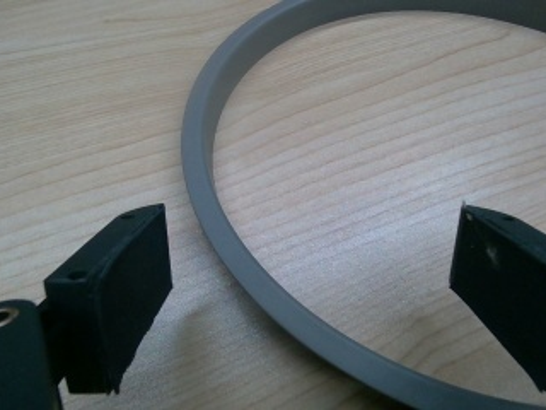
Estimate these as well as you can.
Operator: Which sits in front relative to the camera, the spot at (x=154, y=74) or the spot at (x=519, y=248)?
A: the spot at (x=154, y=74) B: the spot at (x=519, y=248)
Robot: B
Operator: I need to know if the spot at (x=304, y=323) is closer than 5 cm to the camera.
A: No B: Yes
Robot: A
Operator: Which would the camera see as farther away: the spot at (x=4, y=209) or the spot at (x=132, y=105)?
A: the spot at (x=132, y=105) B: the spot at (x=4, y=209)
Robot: A
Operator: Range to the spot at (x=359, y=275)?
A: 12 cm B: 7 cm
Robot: A
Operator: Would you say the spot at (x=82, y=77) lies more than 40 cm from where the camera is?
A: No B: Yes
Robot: A
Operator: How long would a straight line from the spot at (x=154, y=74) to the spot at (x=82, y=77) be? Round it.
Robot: 3 cm.
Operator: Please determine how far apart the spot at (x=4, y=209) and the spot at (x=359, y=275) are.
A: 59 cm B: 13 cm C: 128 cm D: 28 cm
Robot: B
